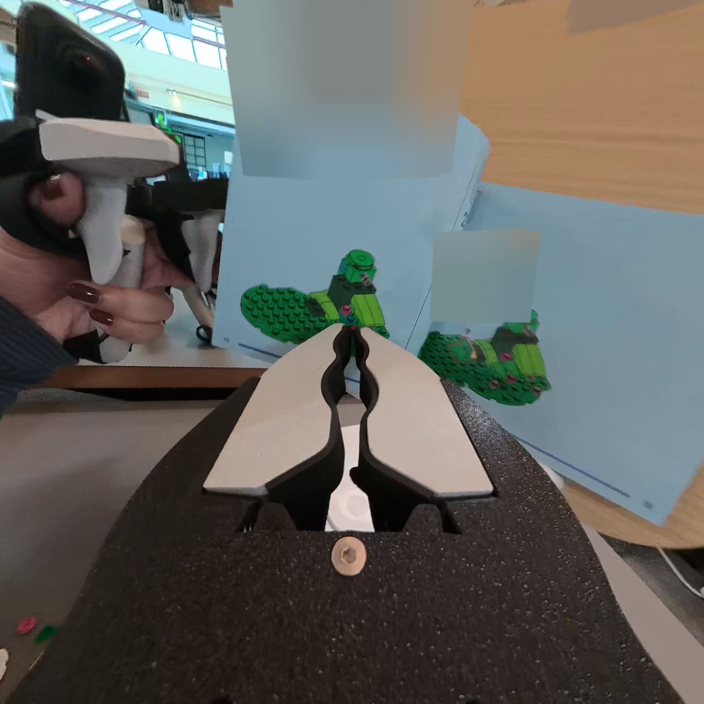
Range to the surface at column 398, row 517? 7.1 cm
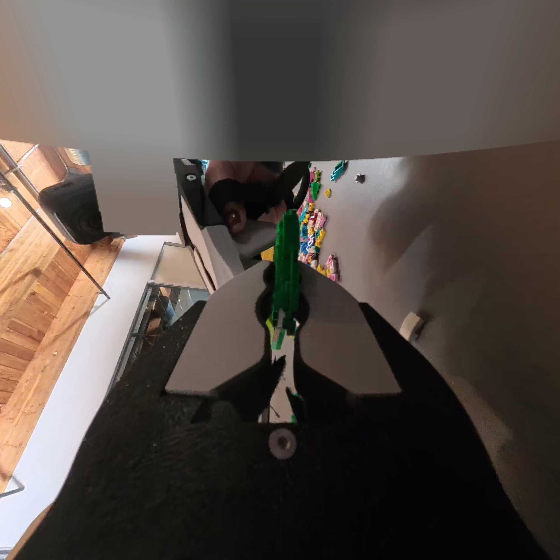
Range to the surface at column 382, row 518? 4.0 cm
